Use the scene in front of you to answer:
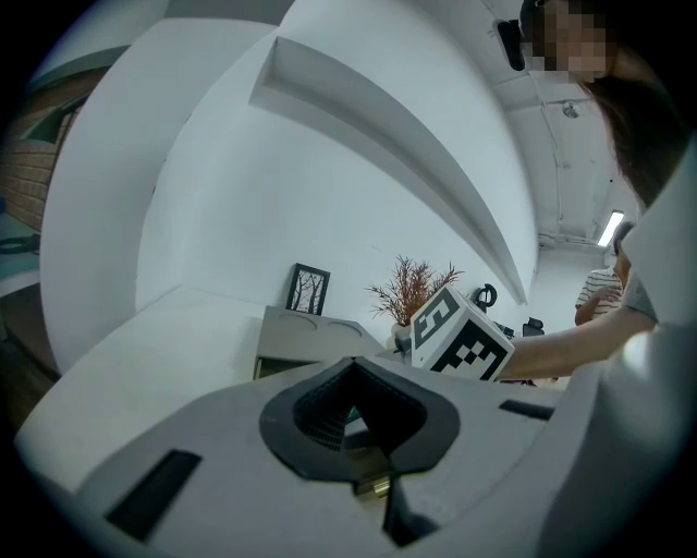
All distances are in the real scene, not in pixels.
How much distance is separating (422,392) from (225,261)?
0.50 m

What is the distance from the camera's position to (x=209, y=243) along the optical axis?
1.162 feet

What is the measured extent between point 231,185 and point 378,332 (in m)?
0.68

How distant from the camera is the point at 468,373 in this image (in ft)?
0.32

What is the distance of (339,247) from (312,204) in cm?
16.1

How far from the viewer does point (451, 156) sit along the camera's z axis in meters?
0.49

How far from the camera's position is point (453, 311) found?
0.12 m

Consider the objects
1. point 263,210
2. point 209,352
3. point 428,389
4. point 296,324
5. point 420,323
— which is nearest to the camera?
point 428,389

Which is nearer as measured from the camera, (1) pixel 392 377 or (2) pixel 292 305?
(1) pixel 392 377

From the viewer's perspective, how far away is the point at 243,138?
0.33 metres

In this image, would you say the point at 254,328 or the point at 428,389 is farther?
the point at 254,328

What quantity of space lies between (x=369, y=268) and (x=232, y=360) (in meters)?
0.50

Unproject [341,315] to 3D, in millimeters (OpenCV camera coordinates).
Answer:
(-32, 137, 586)

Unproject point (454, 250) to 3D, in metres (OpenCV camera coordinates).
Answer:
(0.606, -0.161, 0.856)

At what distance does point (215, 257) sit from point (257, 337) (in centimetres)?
25.2

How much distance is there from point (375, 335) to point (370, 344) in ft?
0.85

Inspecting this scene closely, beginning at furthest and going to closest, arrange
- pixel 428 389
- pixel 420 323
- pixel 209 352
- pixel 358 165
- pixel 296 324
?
pixel 358 165, pixel 296 324, pixel 209 352, pixel 420 323, pixel 428 389

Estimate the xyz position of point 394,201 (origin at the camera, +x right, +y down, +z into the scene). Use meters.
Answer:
(0.174, -0.300, 0.596)

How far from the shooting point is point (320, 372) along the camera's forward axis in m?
0.09

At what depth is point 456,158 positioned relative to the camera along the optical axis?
1.660ft

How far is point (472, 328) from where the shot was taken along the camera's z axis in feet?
0.33

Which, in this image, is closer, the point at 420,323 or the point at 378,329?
the point at 420,323

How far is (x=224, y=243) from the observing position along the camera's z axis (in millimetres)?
375
